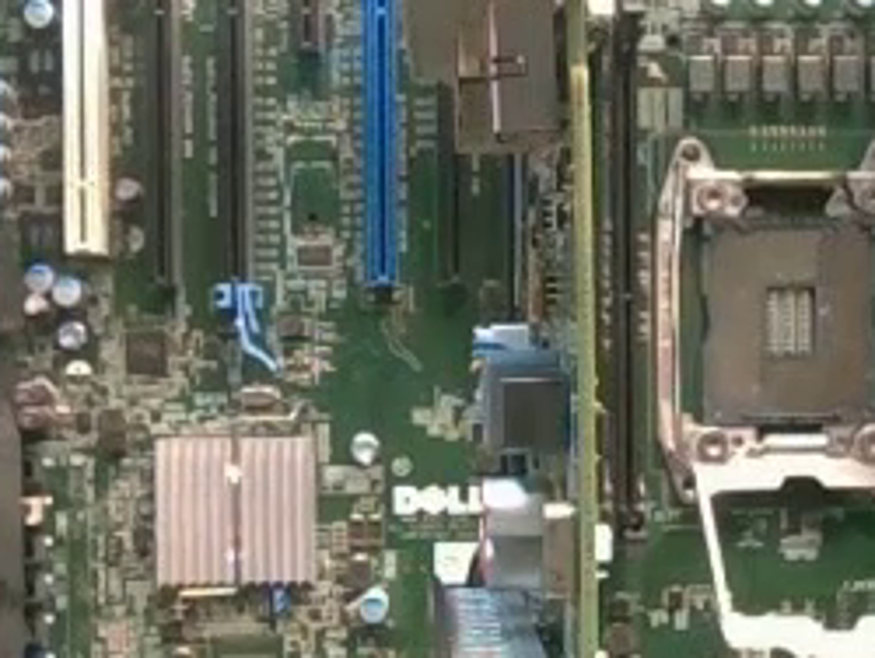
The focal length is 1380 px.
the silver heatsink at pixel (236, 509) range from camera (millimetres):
387
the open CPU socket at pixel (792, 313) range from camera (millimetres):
393
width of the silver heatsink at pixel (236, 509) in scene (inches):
1.8
